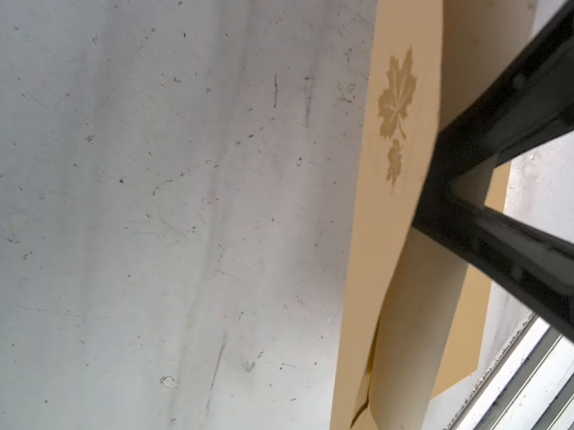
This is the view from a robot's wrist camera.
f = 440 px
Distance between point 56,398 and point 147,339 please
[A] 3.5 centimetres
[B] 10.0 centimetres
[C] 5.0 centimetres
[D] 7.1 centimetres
[C] 5.0 centimetres
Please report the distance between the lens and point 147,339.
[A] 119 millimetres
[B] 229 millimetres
[B] 229 millimetres
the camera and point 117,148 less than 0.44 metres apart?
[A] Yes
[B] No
[A] Yes
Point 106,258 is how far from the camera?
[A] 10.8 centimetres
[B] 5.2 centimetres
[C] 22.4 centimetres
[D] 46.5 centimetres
[C] 22.4 centimetres
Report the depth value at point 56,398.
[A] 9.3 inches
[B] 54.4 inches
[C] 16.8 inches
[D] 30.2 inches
[A] 9.3 inches
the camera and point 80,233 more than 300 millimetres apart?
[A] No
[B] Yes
[A] No
